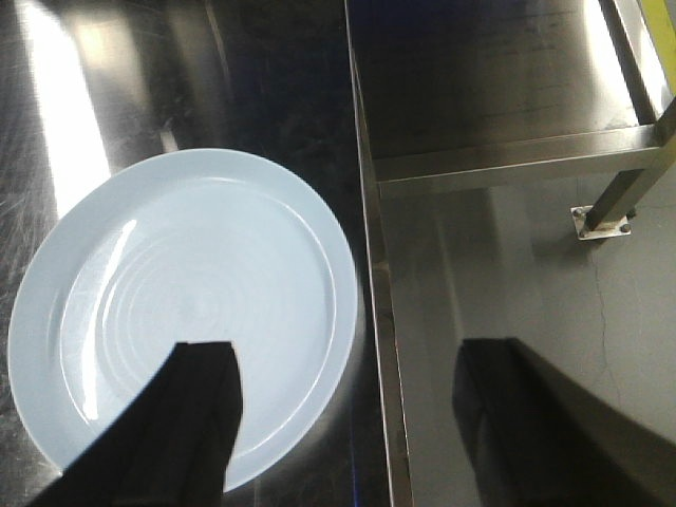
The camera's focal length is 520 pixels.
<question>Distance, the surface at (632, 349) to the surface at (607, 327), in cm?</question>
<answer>Approximately 5.3 cm</answer>
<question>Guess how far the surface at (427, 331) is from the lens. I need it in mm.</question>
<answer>Approximately 1069 mm</answer>
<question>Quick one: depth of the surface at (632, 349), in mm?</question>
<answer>Approximately 992 mm</answer>
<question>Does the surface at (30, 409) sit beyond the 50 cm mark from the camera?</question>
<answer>No</answer>
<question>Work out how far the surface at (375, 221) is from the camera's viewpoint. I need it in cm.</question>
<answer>Approximately 30.6 cm</answer>
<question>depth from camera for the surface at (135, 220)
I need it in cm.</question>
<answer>Approximately 30.2 cm</answer>
